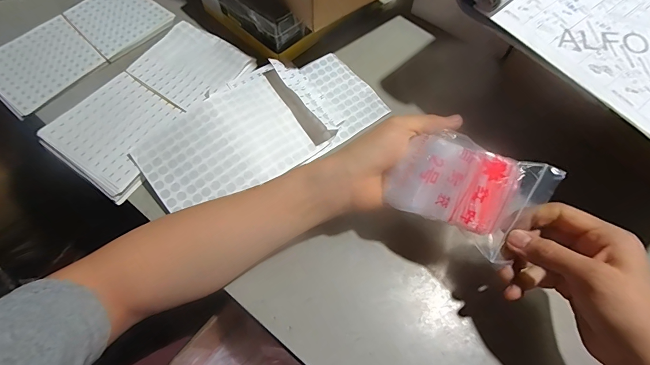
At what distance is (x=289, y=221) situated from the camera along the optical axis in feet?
1.040

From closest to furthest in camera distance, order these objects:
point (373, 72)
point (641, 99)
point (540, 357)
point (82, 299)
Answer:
1. point (82, 299)
2. point (641, 99)
3. point (540, 357)
4. point (373, 72)

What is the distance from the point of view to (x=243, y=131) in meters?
0.398

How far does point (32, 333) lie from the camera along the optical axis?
0.771ft

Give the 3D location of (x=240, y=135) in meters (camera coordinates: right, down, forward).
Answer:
(-0.097, -0.053, 0.396)

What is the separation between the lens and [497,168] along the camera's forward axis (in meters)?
0.282

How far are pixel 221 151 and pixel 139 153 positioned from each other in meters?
0.092

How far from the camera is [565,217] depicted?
0.282m

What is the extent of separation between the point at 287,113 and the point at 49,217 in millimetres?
968

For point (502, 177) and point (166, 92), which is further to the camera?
point (166, 92)

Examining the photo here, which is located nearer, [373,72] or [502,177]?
[502,177]

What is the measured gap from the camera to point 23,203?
3.141 ft

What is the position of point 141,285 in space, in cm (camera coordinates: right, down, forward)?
(-15.9, 8.9, 30.1)

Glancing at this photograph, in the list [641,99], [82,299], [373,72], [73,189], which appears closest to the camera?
[82,299]

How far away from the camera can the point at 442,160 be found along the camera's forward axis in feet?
0.976

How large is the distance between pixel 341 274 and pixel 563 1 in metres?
0.354

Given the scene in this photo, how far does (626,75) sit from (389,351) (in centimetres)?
33.2

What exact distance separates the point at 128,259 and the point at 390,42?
42.9 cm

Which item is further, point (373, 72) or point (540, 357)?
point (373, 72)

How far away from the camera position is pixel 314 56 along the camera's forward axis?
480mm

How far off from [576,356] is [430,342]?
13.4cm

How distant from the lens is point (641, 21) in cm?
33.9

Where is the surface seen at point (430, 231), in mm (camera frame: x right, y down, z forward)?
(112, 52, 370)
